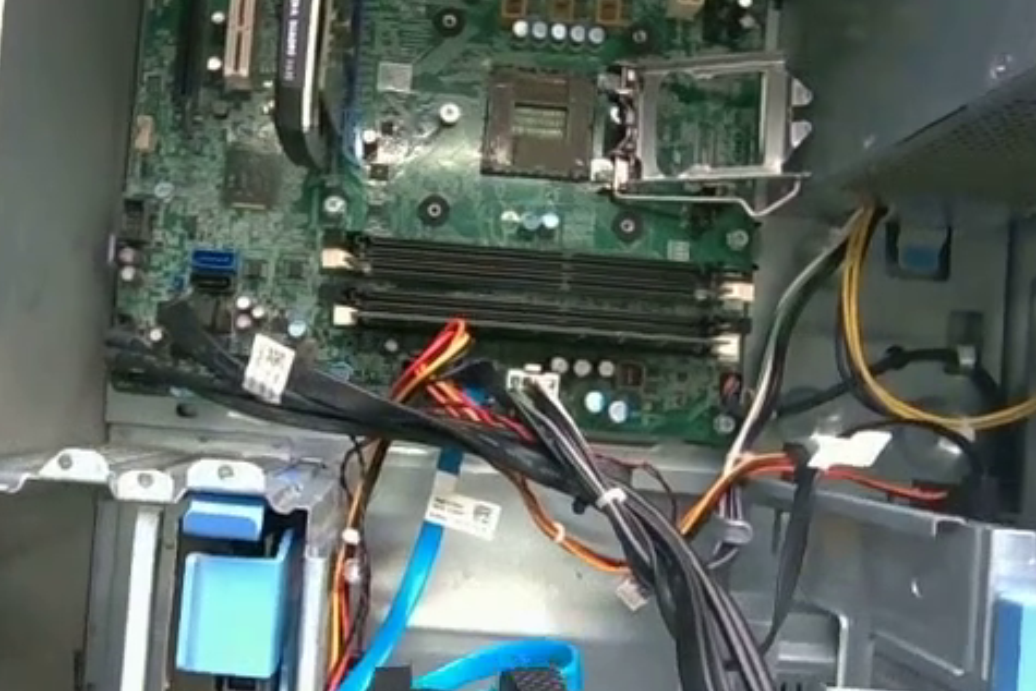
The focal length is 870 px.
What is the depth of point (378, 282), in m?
0.326
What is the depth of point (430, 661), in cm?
34.8
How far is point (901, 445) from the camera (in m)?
0.340
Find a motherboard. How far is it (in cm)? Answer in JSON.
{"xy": [402, 33], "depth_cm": 33.8}
